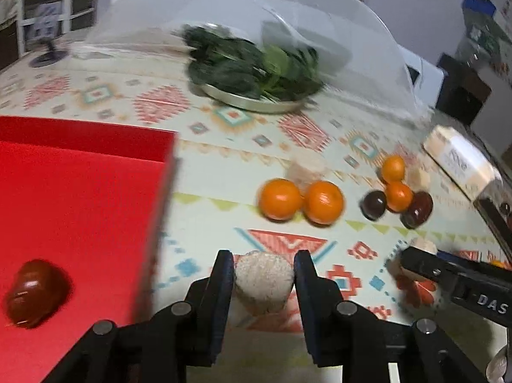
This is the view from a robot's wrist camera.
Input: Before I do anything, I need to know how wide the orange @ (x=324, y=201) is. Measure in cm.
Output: Maybe 3 centimetres.
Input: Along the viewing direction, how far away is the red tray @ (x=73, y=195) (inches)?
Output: About 7 inches from the camera.
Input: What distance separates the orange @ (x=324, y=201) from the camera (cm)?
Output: Approximately 20 centimetres.
